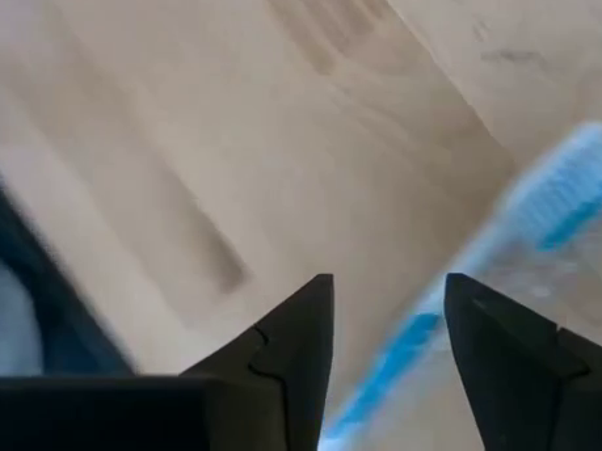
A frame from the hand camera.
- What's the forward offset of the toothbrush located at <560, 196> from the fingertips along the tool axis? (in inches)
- 0.3 inches more.
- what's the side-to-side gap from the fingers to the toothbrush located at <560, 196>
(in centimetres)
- 4.4 centimetres right, approximately.
